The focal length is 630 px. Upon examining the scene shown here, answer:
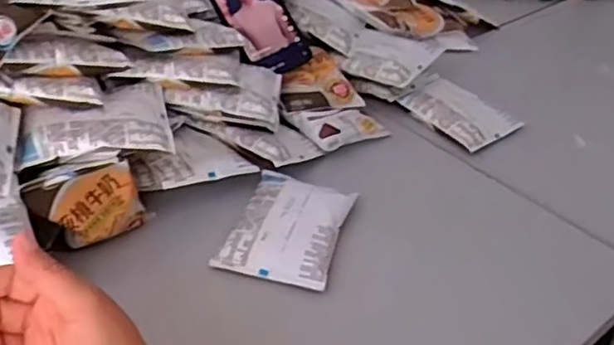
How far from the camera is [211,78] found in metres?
0.597

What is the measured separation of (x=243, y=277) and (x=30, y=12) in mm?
265

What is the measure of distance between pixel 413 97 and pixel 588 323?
12.29 inches

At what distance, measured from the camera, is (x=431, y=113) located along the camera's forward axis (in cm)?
73.8

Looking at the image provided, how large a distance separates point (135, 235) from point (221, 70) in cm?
17.6

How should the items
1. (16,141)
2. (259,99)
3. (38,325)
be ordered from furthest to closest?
(259,99) → (16,141) → (38,325)

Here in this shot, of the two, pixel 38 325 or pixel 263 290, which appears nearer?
pixel 38 325

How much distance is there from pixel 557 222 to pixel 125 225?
40.5 cm

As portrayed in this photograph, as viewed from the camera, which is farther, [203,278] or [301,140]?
[301,140]

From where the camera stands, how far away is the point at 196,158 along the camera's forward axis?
23.53 inches

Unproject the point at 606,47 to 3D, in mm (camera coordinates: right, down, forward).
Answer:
(605, -252, 1264)

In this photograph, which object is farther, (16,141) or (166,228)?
(166,228)

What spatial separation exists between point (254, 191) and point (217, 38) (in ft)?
0.529

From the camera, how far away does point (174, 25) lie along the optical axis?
596 millimetres

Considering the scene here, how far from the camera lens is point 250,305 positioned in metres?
0.530

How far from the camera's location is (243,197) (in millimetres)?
606

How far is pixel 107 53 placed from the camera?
0.549 meters

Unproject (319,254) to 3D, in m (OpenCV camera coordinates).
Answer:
(0.011, 0.069, 0.532)

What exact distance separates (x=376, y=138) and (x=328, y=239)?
0.209 meters

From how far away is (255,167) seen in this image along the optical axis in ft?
2.033

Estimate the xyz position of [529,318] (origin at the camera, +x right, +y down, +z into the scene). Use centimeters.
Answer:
(22.8, 14.9, 64.0)

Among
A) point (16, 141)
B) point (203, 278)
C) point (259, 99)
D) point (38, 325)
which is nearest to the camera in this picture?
point (38, 325)

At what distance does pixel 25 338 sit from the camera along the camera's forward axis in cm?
38.5
